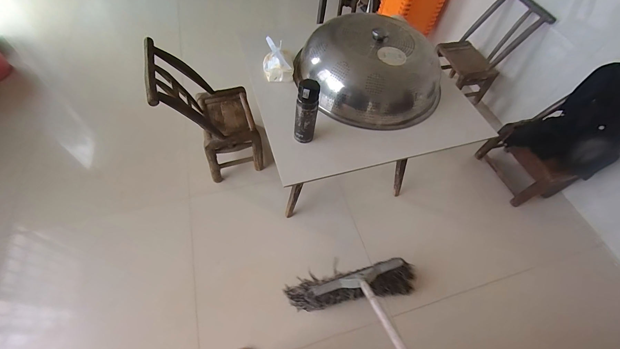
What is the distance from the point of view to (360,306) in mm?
1174

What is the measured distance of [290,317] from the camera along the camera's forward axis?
1.221m

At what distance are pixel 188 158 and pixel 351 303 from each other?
3.789ft

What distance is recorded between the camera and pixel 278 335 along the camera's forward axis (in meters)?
1.192

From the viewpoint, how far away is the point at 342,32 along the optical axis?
104.3cm

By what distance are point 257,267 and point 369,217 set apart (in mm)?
674

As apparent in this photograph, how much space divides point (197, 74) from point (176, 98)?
300mm

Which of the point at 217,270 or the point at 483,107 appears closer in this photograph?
the point at 217,270

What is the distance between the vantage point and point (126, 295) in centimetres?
133.3

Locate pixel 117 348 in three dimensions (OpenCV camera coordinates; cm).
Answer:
(-84.0, 76.1, 118.4)

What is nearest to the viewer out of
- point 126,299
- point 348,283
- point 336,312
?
point 348,283

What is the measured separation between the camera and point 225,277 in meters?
1.331

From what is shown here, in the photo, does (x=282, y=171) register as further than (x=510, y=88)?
No

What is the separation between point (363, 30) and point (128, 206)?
1515 mm

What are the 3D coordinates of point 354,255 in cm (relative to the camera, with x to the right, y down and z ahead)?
(22.0, 39.8, 133.7)

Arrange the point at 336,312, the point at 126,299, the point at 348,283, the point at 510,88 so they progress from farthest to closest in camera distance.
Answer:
the point at 510,88 > the point at 126,299 > the point at 336,312 > the point at 348,283

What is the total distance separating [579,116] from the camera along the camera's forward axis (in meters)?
1.378

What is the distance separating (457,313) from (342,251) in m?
0.780

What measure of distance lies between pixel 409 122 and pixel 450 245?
3.247ft

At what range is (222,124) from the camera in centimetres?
141.8

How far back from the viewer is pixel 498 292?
4.979 ft

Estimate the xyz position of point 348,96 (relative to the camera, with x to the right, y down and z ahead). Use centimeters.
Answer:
(14.7, -29.9, 103.4)
